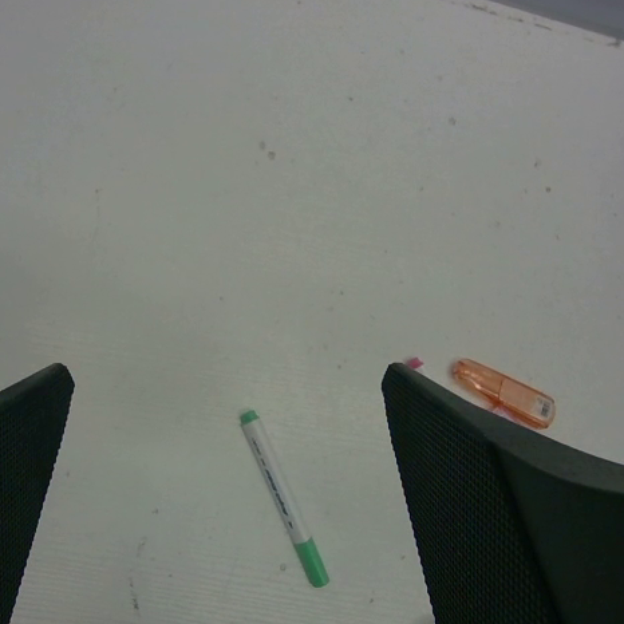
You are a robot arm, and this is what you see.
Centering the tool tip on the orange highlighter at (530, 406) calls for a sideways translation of 22 cm right.
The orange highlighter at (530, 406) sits 40 cm from the camera.
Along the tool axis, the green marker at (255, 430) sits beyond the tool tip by 10 cm.
